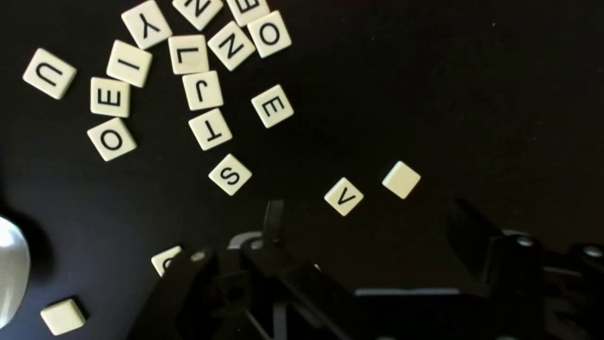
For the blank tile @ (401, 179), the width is 0.020 metres.
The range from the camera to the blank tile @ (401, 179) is 0.226 metres.
